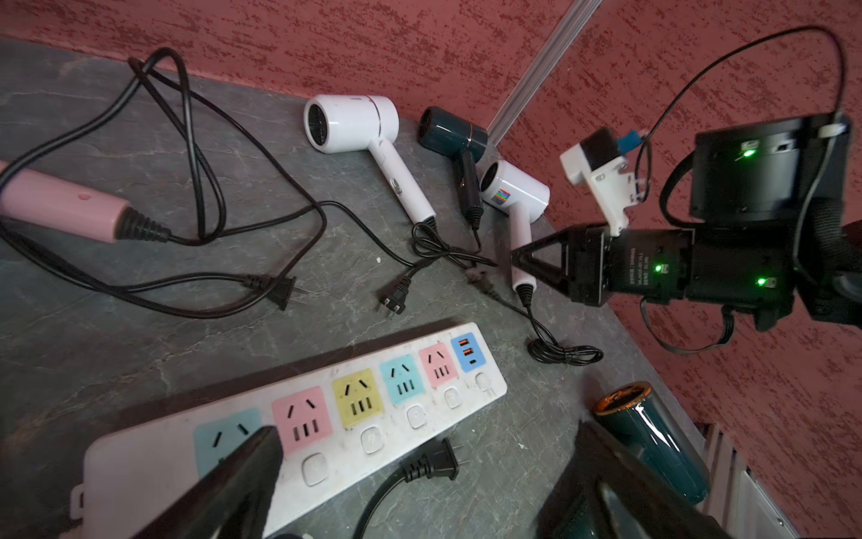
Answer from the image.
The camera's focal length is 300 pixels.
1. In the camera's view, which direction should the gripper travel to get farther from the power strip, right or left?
right
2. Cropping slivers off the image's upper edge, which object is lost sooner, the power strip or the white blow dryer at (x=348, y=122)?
the white blow dryer
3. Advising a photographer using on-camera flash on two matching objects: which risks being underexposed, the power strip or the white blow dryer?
the white blow dryer
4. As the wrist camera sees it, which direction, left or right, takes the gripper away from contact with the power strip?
right
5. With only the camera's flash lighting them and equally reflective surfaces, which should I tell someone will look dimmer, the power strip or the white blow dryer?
the white blow dryer
